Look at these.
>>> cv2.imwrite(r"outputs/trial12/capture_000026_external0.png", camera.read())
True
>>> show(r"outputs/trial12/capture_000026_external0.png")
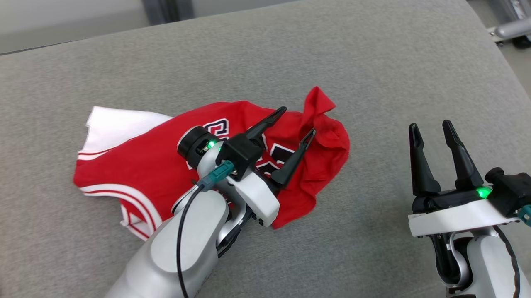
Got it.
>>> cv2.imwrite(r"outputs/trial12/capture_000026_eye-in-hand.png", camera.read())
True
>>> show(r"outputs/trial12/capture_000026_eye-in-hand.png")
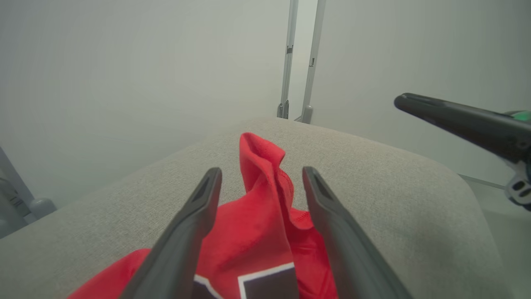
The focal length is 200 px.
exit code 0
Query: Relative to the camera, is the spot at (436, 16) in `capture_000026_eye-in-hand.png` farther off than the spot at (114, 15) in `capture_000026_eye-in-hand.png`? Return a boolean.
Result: true
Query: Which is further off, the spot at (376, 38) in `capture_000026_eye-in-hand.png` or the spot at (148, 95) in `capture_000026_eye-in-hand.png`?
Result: the spot at (376, 38) in `capture_000026_eye-in-hand.png`
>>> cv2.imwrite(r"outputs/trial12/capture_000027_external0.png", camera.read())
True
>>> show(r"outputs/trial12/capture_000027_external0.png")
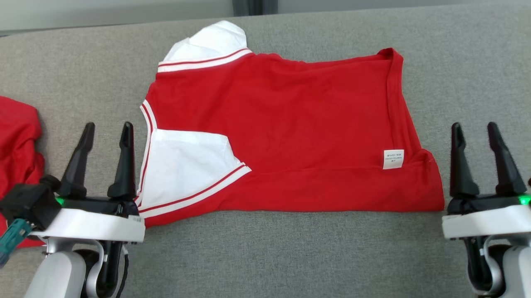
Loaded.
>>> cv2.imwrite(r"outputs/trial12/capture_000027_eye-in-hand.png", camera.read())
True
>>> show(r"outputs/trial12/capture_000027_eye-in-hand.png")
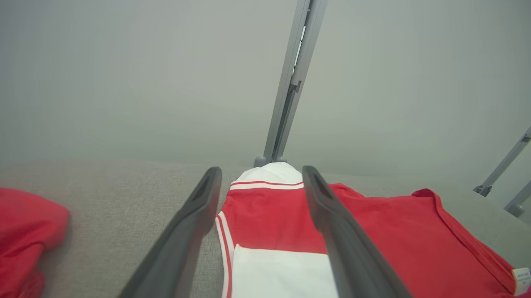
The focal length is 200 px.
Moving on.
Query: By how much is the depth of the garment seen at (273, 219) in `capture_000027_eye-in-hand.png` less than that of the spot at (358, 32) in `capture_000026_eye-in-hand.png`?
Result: 490mm
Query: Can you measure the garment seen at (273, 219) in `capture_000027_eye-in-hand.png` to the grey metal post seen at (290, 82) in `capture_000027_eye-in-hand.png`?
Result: 459mm
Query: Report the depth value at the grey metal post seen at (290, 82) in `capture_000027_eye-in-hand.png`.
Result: 605mm
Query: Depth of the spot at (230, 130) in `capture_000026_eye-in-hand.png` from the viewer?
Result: 505mm
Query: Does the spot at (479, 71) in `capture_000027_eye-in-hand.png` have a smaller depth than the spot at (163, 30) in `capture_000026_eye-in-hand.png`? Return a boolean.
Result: false
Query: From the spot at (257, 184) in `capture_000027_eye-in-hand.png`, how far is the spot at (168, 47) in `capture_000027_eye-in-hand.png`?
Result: 440mm
